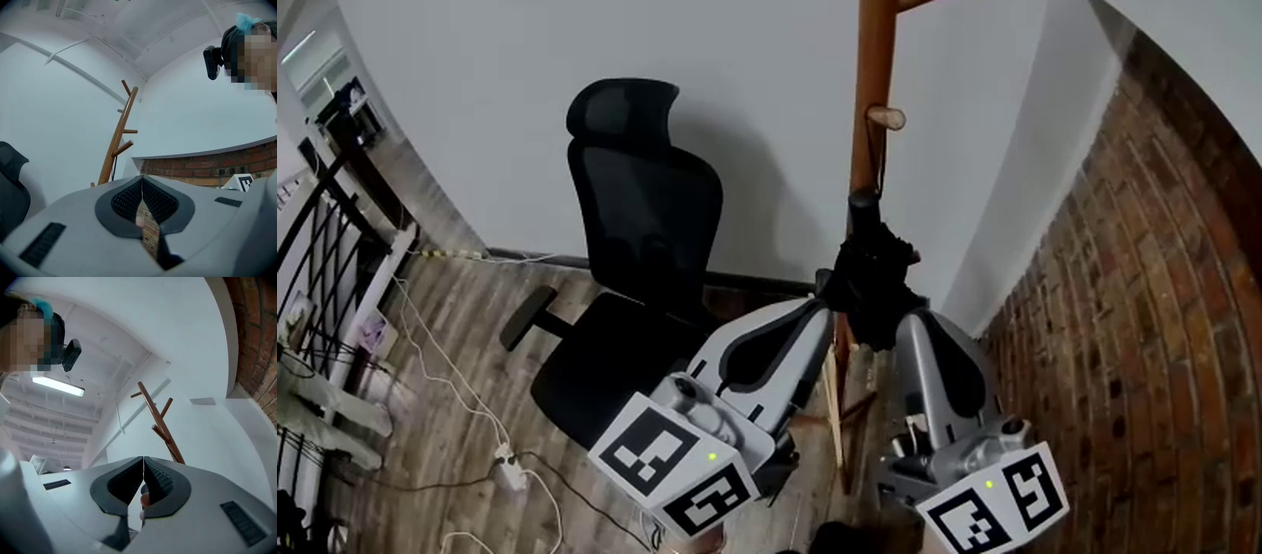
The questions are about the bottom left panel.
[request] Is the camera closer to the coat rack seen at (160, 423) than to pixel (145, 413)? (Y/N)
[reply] Y
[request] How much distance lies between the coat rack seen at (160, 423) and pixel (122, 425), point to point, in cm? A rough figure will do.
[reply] 136cm
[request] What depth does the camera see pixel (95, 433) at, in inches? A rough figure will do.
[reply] 118in
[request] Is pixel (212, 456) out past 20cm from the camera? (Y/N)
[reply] Y
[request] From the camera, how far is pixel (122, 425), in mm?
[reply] 1567mm
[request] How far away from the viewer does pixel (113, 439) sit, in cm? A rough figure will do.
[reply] 182cm
